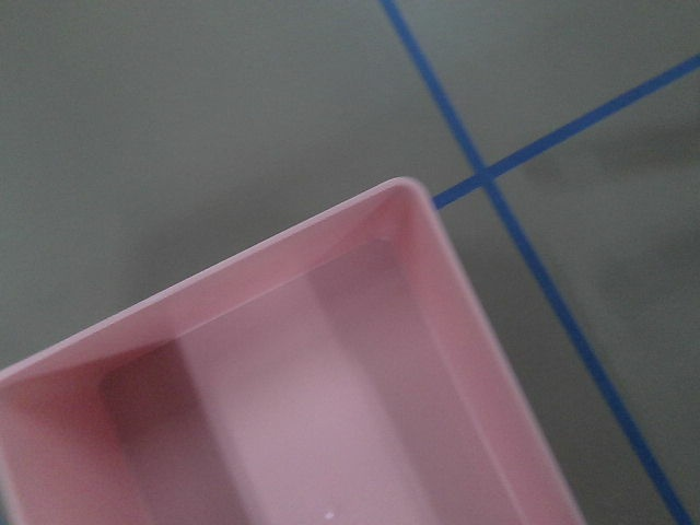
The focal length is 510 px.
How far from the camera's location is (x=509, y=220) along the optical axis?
0.376 m

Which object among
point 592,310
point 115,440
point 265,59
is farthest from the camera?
point 265,59

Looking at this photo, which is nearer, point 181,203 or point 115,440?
point 115,440

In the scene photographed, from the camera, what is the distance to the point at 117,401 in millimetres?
350

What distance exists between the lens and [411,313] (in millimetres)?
362

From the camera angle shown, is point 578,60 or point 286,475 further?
point 578,60

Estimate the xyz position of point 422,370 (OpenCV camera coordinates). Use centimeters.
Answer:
(5.1, 7.4, 35.7)

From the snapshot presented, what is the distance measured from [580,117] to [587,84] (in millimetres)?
28

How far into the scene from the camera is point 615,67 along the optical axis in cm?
39.5

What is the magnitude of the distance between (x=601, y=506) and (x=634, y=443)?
0.165 ft

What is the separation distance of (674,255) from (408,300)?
201 millimetres

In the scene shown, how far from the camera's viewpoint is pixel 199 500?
343 millimetres

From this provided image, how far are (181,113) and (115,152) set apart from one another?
57 millimetres

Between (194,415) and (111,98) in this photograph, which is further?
(111,98)

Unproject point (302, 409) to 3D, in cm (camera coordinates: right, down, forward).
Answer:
(-3.3, 10.0, 35.3)

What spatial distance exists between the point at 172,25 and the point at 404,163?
0.210 metres

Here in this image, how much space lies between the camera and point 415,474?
1.142 feet

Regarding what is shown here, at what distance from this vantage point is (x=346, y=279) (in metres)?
0.365

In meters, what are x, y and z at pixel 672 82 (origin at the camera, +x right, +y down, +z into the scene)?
(0.250, -0.142, 0.394)

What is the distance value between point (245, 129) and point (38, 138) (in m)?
0.155

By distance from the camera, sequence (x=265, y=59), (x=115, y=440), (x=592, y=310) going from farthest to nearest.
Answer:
(x=265, y=59) → (x=592, y=310) → (x=115, y=440)

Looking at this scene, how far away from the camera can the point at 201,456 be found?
34.8 cm

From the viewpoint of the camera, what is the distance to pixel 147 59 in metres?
0.391
